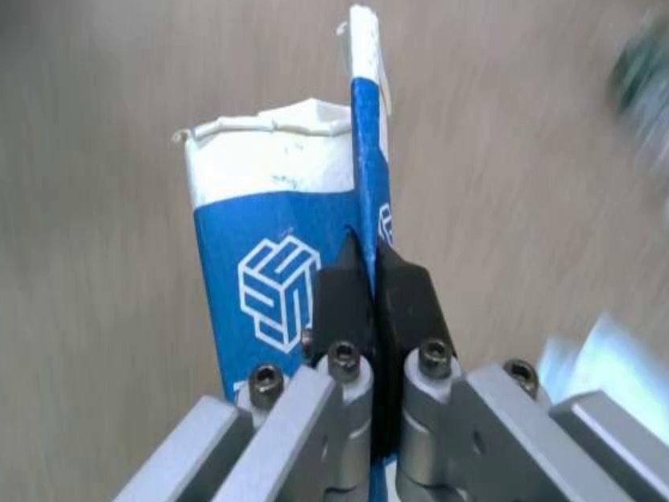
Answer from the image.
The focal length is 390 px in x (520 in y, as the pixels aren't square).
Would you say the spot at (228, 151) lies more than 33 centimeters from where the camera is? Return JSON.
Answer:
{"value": false}
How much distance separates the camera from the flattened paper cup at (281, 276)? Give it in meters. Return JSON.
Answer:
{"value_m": 0.155}
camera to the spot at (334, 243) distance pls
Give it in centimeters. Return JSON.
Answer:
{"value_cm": 15.9}
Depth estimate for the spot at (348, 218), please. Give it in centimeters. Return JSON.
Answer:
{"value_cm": 16.2}
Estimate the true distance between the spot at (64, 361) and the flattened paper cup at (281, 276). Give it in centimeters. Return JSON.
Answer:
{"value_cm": 19.1}
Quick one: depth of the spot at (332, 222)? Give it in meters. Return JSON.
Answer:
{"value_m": 0.162}
